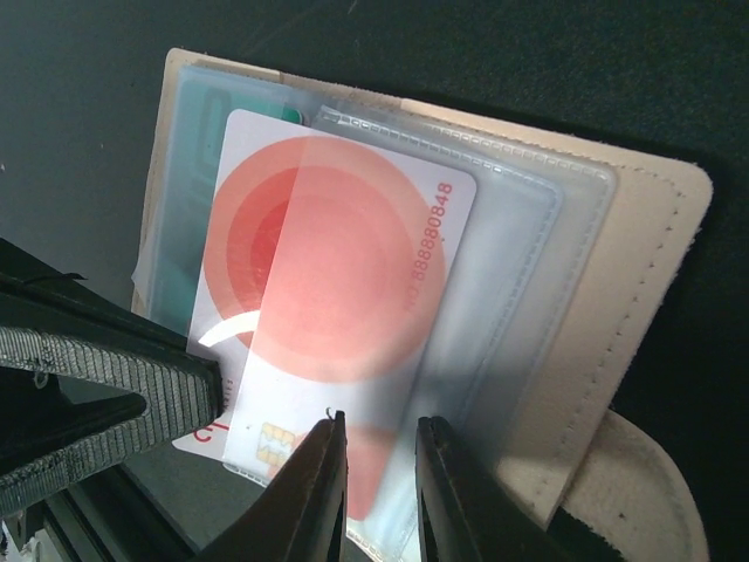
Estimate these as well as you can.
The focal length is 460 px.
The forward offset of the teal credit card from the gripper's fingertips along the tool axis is 6.8 centimeters.
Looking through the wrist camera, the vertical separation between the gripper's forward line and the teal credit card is 6.3 centimeters up.
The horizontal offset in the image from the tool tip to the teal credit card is 5.0 centimeters left.
